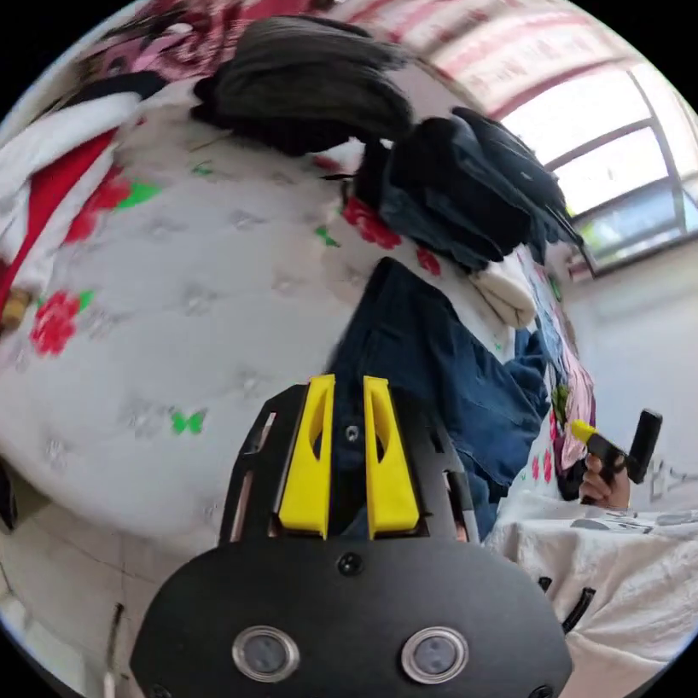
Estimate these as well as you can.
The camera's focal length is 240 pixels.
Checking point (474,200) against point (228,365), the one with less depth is point (228,365).
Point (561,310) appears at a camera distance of 1.845 metres.
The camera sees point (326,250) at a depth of 0.389 metres.
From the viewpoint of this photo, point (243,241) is 0.314 metres away.
